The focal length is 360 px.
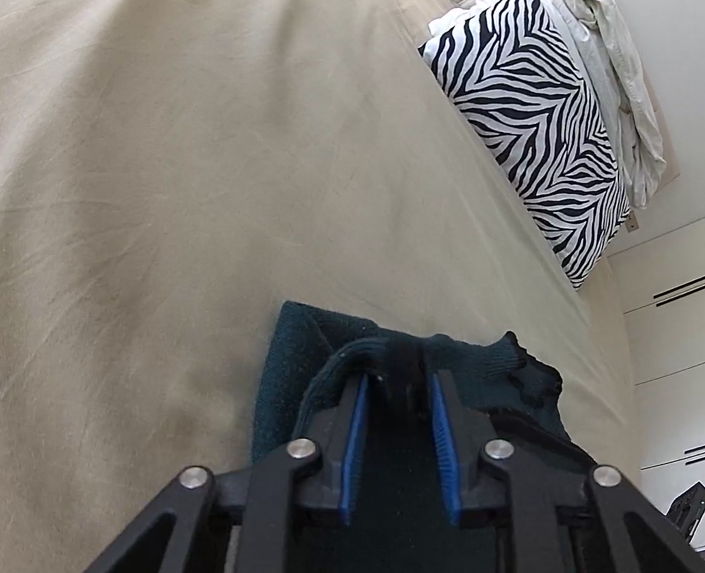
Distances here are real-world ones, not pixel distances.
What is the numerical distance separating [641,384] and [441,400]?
1.985 meters

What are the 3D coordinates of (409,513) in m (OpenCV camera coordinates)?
(0.024, 0.110, 0.149)

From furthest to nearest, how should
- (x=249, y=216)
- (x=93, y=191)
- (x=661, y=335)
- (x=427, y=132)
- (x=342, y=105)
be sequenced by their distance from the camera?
(x=661, y=335), (x=427, y=132), (x=342, y=105), (x=249, y=216), (x=93, y=191)

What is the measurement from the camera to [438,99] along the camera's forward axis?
40.2 centimetres

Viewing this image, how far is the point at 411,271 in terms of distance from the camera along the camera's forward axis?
0.769ft

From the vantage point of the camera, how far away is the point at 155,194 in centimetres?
12.5

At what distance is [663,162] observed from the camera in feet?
1.976

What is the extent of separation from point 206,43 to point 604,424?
2.467 feet

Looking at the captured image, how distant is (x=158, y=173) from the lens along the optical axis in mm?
128

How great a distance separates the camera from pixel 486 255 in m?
0.337

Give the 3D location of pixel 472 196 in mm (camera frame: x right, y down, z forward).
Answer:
(127, -97, 365)

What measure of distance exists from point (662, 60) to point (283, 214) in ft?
6.201

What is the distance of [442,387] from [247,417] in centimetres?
7.2

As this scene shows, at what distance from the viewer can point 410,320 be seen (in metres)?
0.216

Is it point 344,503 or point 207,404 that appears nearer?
point 344,503

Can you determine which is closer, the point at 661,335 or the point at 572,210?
the point at 572,210

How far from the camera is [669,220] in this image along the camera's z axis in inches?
59.93
